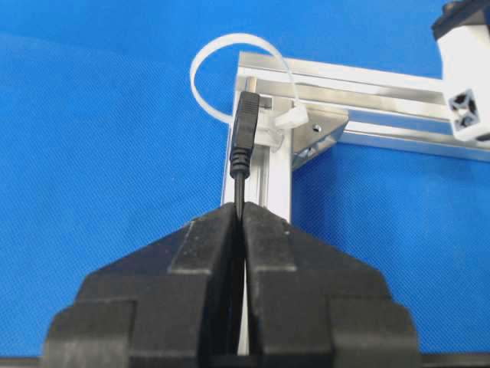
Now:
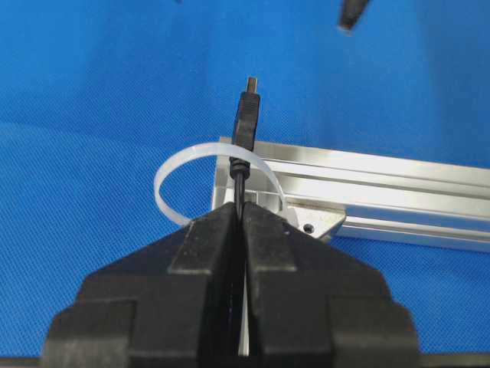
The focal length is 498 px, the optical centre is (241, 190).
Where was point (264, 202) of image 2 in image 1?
[279, 106]
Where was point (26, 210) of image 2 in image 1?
[73, 114]
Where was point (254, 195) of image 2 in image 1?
[270, 99]
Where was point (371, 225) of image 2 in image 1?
[370, 131]
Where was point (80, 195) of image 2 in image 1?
[118, 103]
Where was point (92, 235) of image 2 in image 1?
[130, 136]
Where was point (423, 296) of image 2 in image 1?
[413, 192]
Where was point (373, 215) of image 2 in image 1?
[371, 121]
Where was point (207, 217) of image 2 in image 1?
on the gripper
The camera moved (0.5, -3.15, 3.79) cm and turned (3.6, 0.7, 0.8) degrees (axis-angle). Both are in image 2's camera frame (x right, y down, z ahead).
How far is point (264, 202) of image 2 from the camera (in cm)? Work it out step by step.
In image 1: (279, 106)
Lens distortion: small
With the camera's turn undone = (279, 106) rotated by (-3.6, -0.7, -0.8) degrees = (272, 137)
Shift in y = 137 - 202 = -65 px
Pixels from centre = 137 - 190 = -53 px
Depth = (focal length * move down - pixels from centre * move ahead) / shift = (498 * (-3.15) - (-53) * 3.79) / (-65) = (-1568.7 - (-200.87)) / (-65) = -1367.83 / (-65) = 21.0 cm
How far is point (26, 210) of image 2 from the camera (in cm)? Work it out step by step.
In image 1: (73, 114)
Lens distortion: small
With the camera's turn undone = (73, 114) rotated by (-3.6, -0.7, -0.8) degrees = (67, 148)
Shift in y = 148 - 210 = -62 px
Pixels from centre = 148 - 190 = -42 px
Depth = (focal length * move down - pixels from centre * move ahead) / shift = (498 * (-3.15) - (-42) * 3.79) / (-62) = (-1568.7 - (-159.18)) / (-62) = -1409.52 / (-62) = 22.7 cm
